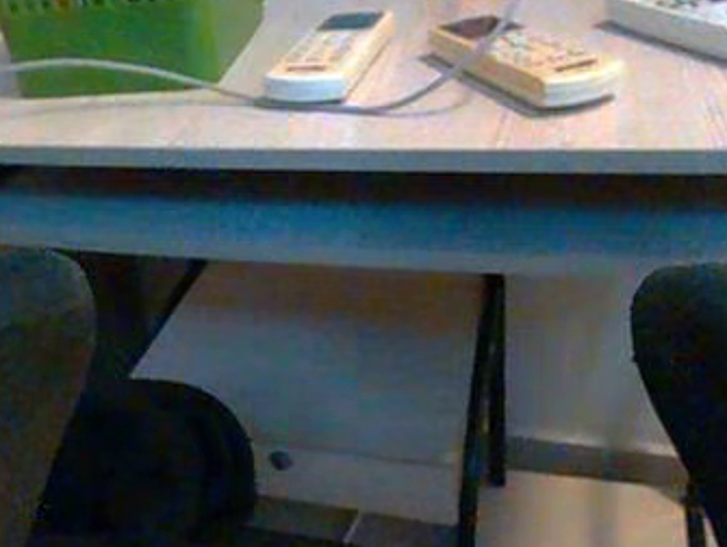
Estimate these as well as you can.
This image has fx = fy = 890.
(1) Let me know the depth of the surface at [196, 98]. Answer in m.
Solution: 0.520 metres
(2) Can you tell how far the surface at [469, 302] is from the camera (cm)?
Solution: 90.5 centimetres
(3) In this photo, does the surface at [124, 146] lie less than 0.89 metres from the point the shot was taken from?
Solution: yes
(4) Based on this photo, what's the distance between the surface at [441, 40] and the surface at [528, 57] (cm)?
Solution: 7.4 centimetres
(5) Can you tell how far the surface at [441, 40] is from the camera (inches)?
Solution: 20.5 inches
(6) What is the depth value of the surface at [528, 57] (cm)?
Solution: 46.5 centimetres
